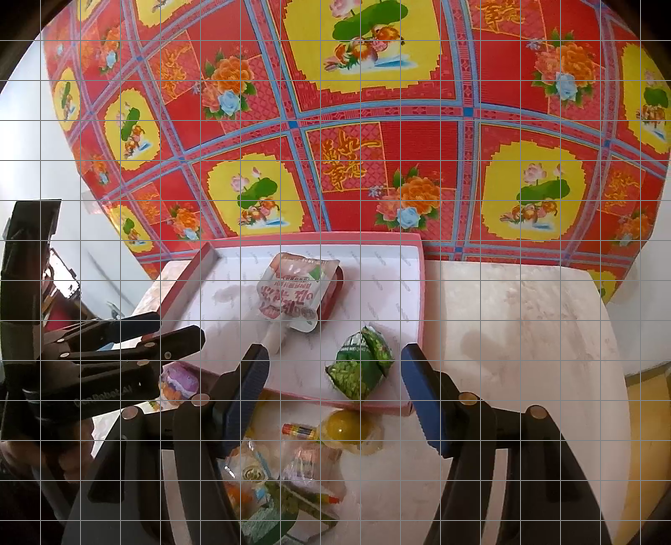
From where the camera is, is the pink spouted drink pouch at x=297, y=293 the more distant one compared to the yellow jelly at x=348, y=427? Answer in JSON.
{"answer": true}

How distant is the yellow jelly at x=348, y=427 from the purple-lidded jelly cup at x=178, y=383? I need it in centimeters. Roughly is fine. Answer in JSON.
{"answer_cm": 16}

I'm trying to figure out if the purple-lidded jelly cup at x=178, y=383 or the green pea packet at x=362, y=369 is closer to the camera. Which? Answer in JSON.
{"answer": "green pea packet"}

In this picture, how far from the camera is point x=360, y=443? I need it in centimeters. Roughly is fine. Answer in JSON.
{"answer_cm": 15}

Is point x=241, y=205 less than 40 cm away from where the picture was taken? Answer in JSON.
{"answer": true}

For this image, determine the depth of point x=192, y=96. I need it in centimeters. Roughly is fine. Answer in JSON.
{"answer_cm": 18}

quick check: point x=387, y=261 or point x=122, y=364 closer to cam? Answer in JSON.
{"answer": "point x=122, y=364"}

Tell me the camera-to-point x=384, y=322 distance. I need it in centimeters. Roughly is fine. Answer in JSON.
{"answer_cm": 22}

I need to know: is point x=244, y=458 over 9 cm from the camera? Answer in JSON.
{"answer": true}

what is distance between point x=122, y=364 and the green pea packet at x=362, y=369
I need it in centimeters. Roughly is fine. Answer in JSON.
{"answer_cm": 14}

